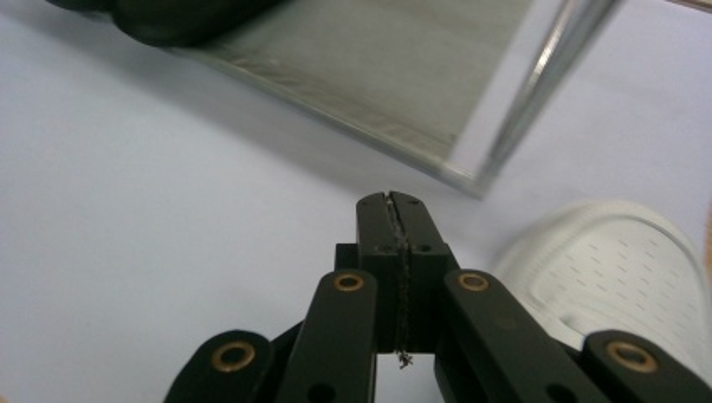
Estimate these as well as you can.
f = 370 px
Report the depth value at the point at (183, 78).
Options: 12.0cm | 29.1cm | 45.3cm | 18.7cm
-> 29.1cm
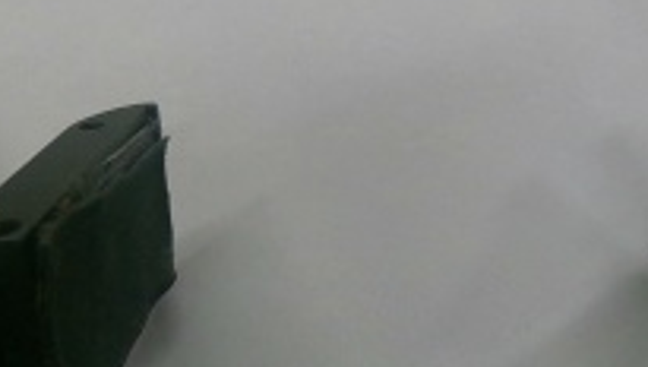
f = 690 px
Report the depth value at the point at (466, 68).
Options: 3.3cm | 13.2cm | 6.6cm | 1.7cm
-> 13.2cm
